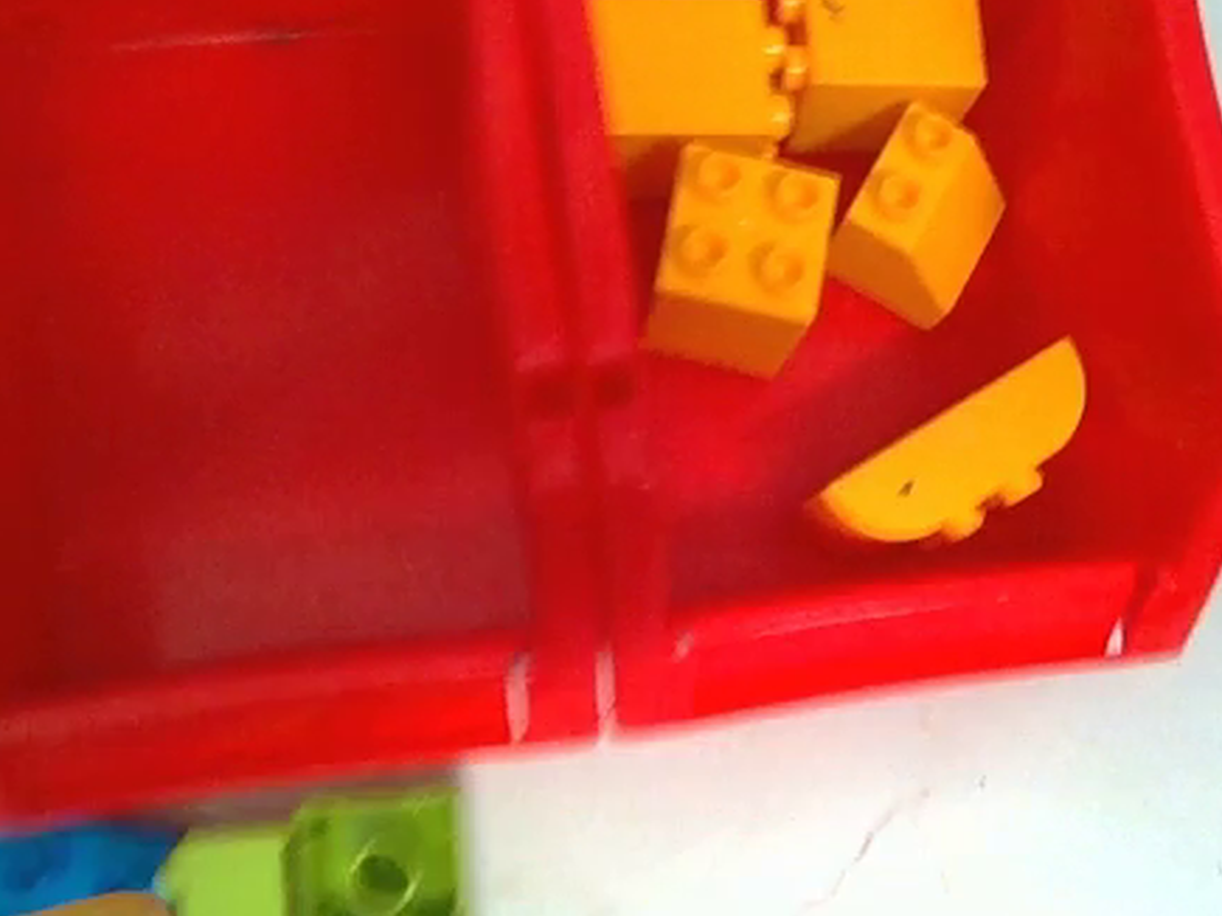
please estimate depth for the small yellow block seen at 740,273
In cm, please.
21.7 cm
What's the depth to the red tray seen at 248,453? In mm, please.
240 mm
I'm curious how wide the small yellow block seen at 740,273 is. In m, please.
0.032 m
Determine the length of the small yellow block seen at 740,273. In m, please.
0.045 m
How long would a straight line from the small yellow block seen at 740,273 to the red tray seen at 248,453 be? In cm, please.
11.3 cm
